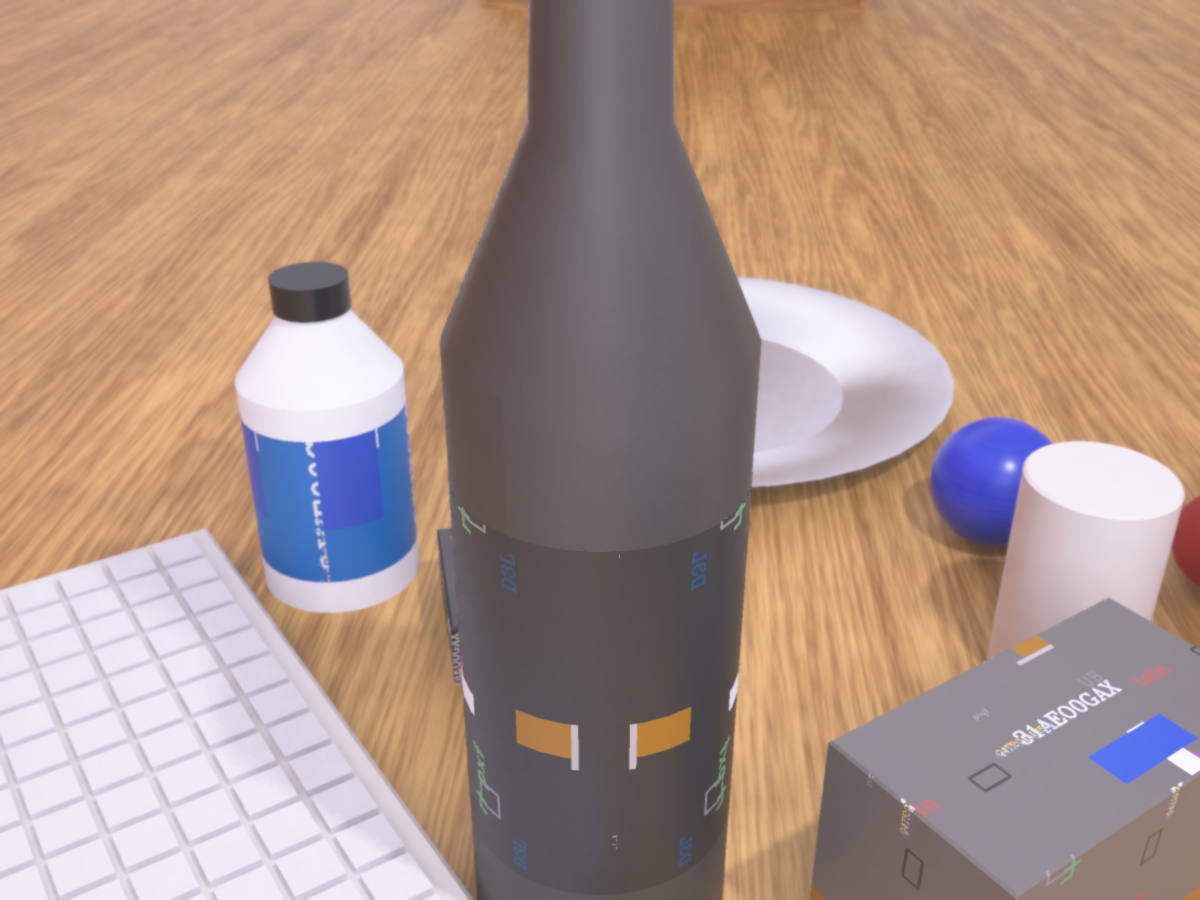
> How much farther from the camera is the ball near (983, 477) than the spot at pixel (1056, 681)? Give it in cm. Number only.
17.0
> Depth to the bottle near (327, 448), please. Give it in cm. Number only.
47.4
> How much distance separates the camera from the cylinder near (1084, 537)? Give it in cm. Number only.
42.1
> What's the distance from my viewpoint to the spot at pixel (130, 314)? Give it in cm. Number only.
78.2
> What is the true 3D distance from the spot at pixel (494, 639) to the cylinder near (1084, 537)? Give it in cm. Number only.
22.2
